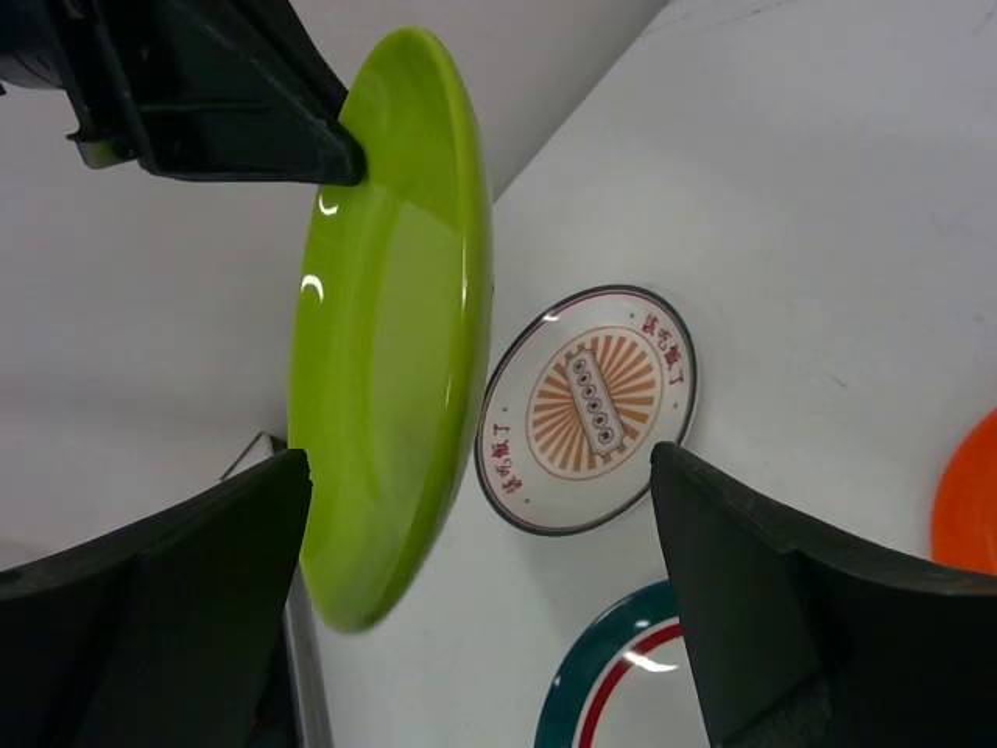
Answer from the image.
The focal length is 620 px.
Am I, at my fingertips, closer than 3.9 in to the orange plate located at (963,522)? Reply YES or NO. NO
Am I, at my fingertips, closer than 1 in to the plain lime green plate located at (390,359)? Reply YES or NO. NO
